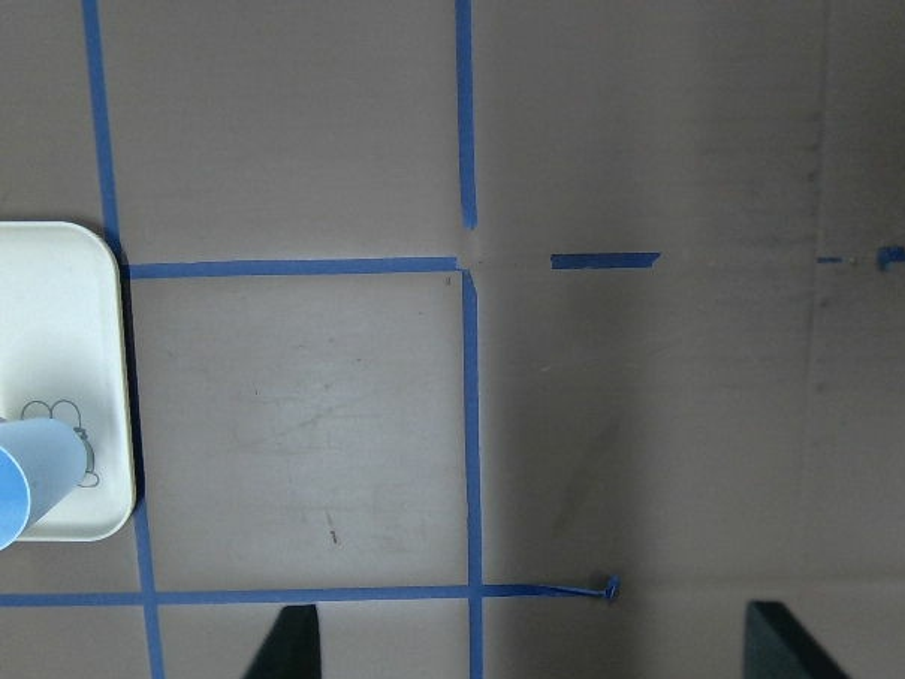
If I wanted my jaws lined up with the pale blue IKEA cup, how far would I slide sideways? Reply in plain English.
Roughly 28.9 cm to the left for the pale blue IKEA cup.

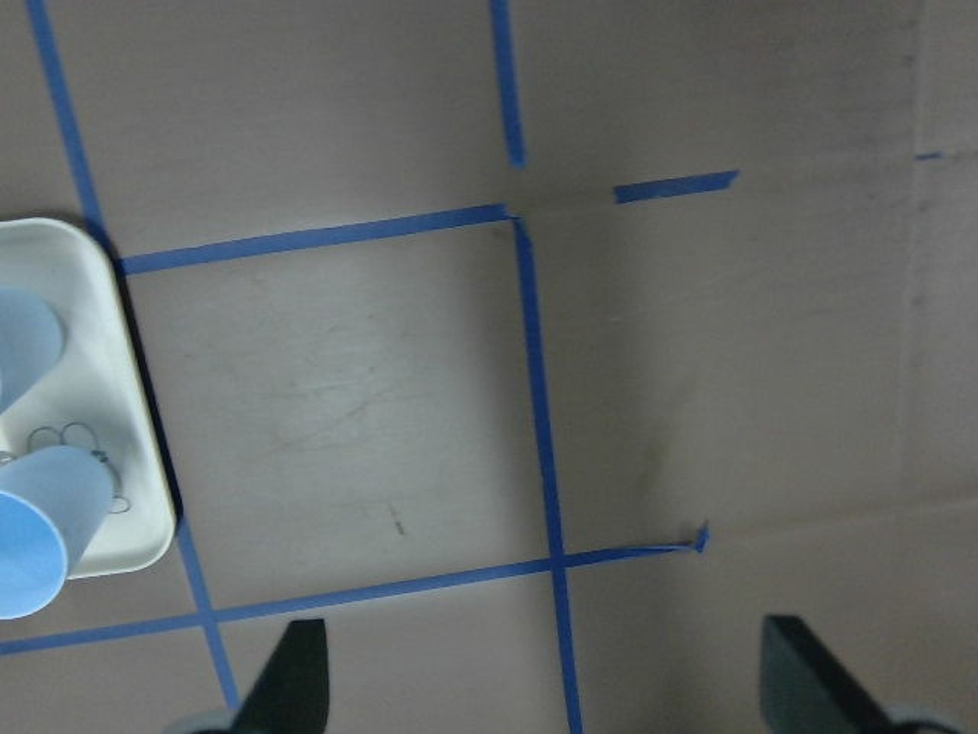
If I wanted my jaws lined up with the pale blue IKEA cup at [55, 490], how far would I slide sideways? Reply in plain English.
Roughly 25.0 cm to the left for the pale blue IKEA cup at [55, 490].

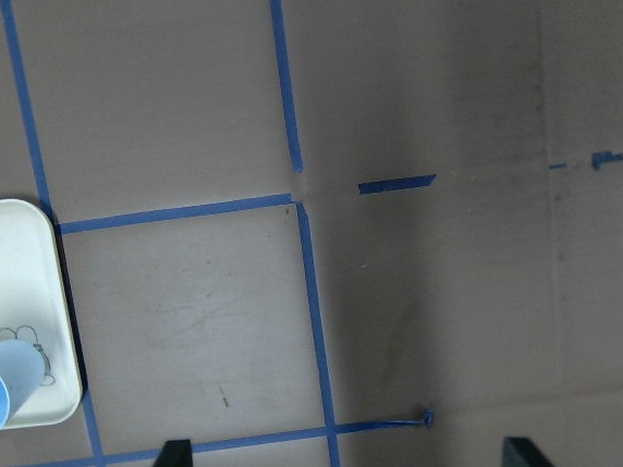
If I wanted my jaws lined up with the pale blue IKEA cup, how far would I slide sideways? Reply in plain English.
Roughly 27.1 cm to the left for the pale blue IKEA cup.

